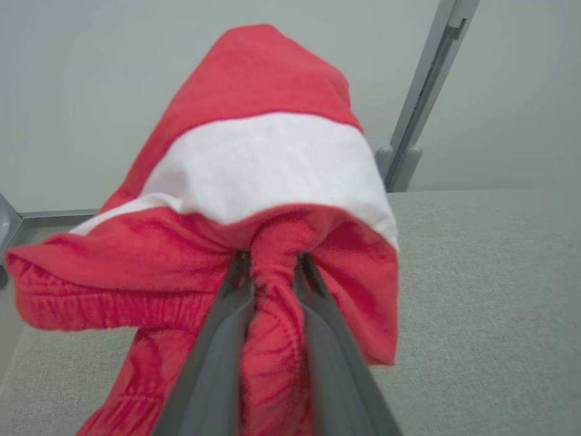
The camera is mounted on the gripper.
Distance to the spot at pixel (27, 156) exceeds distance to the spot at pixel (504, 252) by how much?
26.3cm.
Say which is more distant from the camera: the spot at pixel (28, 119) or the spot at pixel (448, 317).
The spot at pixel (28, 119).
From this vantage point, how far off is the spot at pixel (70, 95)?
52.9cm.
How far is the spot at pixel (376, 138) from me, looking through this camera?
68.8cm.
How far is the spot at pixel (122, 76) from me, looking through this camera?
52.0cm.
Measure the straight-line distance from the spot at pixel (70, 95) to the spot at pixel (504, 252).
72.7cm.
